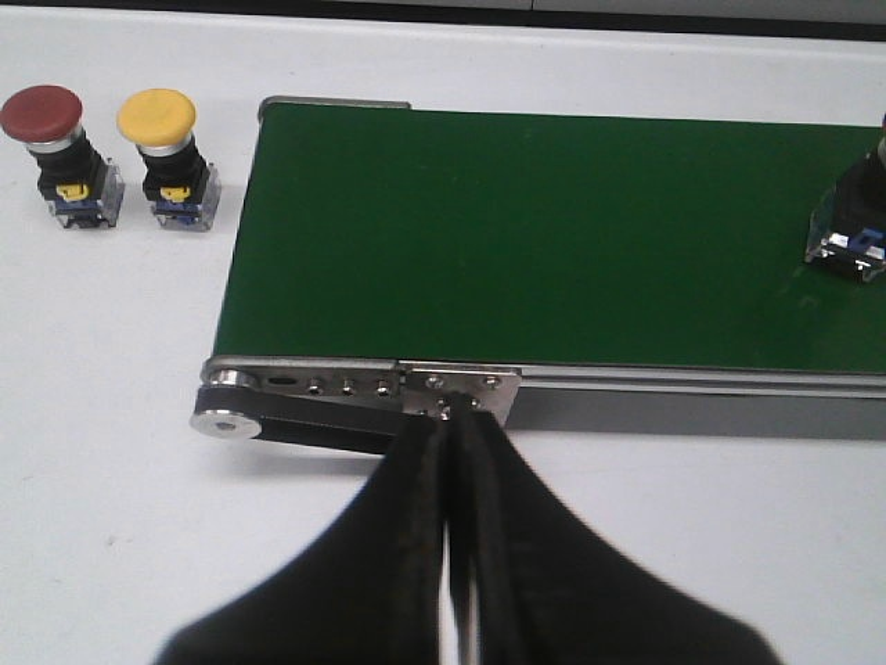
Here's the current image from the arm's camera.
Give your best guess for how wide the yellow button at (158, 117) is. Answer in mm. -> 37 millimetres.
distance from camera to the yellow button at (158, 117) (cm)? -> 34 centimetres.
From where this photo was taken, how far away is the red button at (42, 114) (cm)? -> 34 centimetres.
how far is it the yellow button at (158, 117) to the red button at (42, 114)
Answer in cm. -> 6 centimetres.
